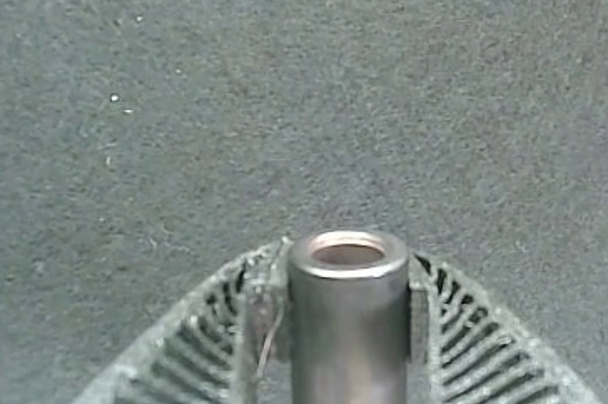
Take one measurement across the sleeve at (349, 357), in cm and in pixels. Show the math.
Physical size ≈ 2.0 cm
Edge pixels: (289, 357), (410, 357)
Size in pixels = 410 − 289 = 121 px
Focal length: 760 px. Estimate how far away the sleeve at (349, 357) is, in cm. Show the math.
Depth = focal length × physical size ÷ size in pixels = 760 × 2.0 ÷ 121 = 12.6 cm
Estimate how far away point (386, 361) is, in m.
0.12
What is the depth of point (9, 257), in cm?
15.9
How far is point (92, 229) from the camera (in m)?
0.17
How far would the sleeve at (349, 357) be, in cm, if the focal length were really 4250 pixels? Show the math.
Depth = focal length × physical size ÷ size in pixels = 4250 × 2.0 ÷ 121 = 70.2 cm
